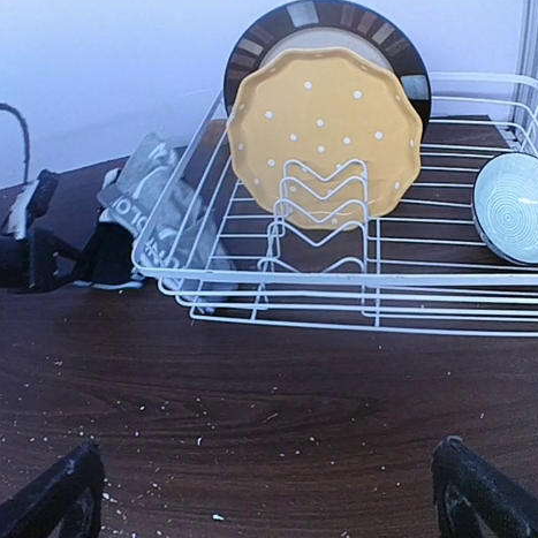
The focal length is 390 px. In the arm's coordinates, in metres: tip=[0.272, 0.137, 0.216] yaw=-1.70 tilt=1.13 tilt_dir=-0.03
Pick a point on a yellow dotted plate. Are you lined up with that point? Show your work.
Yellow dotted plate: at (321, 108)
Spot straight below the gripper: (323, 512)
Offset right in the picture ≈ 0.042 m
Offset up in the picture ≈ 0.325 m
Picture right, in the arm's axes = (cos(yaw), sin(yaw)) = (cos(-1.70), sin(-1.70)) = (-0.129, -0.992)
Picture up, in the arm's axes = (-sin(yaw), cos(yaw)) = (0.992, -0.129)
Move = offset right * picture right + offset up * picture up = 0.042 * (-0.129, -0.992) + 0.325 * (0.992, -0.129) = (0.317, -0.084) m
New position = tip + move = (0.272, 0.137) + (0.317, -0.084) = (0.589, 0.053) m
Distance to move = sqrt(0.317^2 + (-0.084)^2) = 0.328 m
Lined up (within 0.02 m)? 0.328 >= 0.02, so no
